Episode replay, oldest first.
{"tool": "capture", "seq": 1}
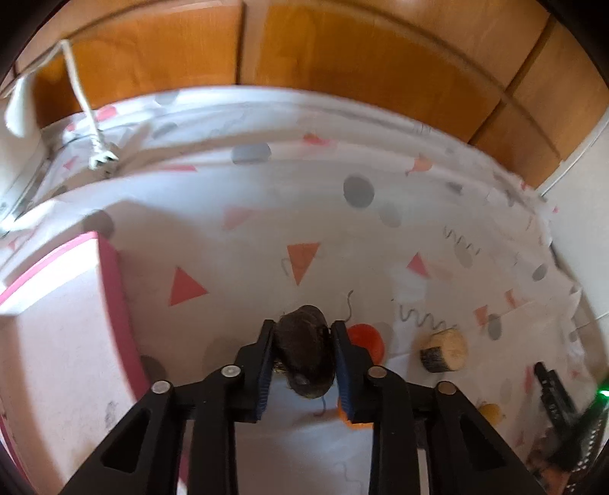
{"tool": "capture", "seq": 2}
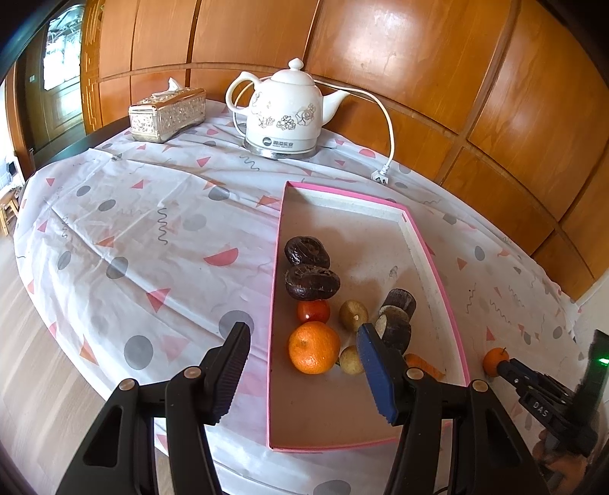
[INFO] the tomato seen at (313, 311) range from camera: 189 millimeters
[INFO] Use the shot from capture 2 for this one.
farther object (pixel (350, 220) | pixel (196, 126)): pixel (196, 126)
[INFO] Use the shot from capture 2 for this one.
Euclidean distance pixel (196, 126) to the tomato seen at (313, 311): 534 millimeters
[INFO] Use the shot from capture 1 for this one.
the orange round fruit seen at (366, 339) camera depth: 128 millimeters
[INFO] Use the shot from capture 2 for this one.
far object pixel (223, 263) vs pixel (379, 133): pixel (379, 133)
